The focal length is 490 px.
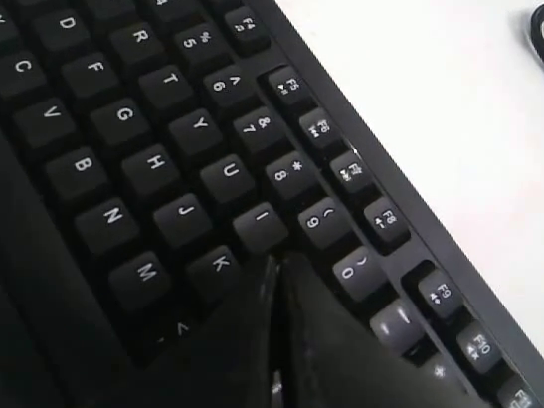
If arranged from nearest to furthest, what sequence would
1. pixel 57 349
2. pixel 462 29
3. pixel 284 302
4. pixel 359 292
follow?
pixel 284 302, pixel 57 349, pixel 359 292, pixel 462 29

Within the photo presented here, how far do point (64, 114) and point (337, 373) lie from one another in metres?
0.122

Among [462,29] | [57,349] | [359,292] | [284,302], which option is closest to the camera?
[284,302]

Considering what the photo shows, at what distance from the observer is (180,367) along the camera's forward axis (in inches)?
2.69

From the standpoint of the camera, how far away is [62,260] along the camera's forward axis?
0.138 metres

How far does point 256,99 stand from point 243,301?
94 millimetres

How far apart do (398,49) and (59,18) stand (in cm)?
14.2

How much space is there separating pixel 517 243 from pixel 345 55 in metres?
0.106

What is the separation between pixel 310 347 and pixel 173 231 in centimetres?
8.1

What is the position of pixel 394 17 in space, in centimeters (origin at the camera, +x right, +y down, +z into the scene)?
(5.7, -8.7, 22.7)

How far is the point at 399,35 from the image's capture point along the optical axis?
22.4cm

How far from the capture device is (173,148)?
156 millimetres

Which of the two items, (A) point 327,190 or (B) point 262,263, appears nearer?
(B) point 262,263

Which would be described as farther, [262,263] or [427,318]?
[427,318]

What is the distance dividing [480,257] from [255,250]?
0.100m

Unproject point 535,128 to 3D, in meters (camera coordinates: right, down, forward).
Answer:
(0.121, -0.035, 0.227)

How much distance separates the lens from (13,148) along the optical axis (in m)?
0.146

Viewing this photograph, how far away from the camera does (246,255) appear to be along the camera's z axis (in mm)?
149

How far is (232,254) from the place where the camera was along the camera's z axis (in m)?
0.148

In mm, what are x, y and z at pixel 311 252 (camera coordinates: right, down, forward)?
(12, 15, 154)

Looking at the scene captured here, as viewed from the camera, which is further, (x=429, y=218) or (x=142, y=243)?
(x=429, y=218)

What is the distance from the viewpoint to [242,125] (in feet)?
0.534

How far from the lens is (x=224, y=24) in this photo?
17.5 centimetres
